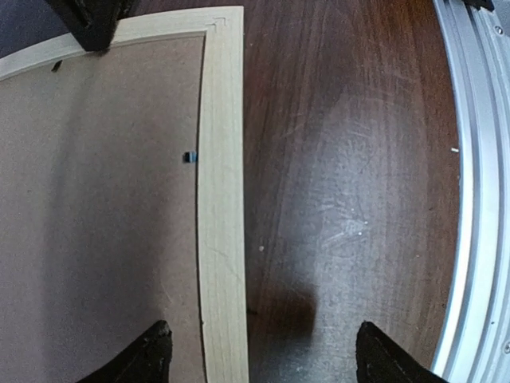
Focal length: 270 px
would 90 mm of forward travel leave the gripper short of the brown backing board near 98,195
no
What is the lateral distance, with direction, from the gripper tips to the brown backing board near 98,195?
79 mm to the left
